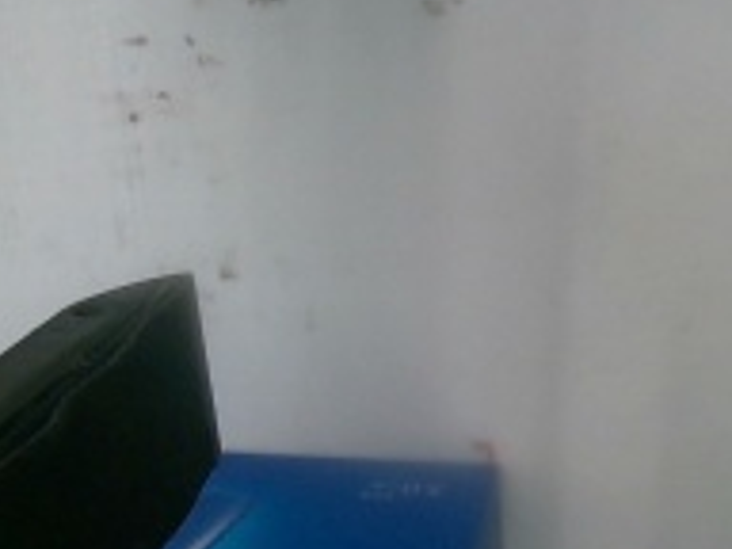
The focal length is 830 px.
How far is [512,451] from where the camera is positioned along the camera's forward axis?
0.360 meters

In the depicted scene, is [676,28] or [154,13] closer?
[676,28]

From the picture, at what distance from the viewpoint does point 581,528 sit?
359 mm

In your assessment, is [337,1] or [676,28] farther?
[337,1]

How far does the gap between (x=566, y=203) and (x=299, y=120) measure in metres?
0.116

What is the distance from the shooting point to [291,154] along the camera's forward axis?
1.180 ft

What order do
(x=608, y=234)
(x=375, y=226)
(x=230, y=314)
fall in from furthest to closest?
1. (x=230, y=314)
2. (x=375, y=226)
3. (x=608, y=234)

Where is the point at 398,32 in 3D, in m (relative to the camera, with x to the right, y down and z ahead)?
(0.014, -0.097, 0.336)

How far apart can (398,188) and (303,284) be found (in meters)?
0.060

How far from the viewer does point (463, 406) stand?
1.187 ft

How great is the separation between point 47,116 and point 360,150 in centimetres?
13.7

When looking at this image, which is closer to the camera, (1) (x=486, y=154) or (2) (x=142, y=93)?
(1) (x=486, y=154)

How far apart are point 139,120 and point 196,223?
49 mm

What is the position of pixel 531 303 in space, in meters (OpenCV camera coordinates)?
(0.070, 0.012, 0.344)

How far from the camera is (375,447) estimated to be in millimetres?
378

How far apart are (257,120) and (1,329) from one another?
0.522 ft

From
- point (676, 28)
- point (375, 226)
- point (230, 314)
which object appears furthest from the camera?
point (230, 314)

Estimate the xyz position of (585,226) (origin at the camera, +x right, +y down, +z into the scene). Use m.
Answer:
(0.090, -0.020, 0.331)

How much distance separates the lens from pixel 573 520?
1.179 feet

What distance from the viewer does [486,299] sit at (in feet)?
1.145

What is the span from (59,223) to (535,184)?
211 millimetres

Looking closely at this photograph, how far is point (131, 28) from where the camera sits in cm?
36.8

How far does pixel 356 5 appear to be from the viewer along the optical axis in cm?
33.9
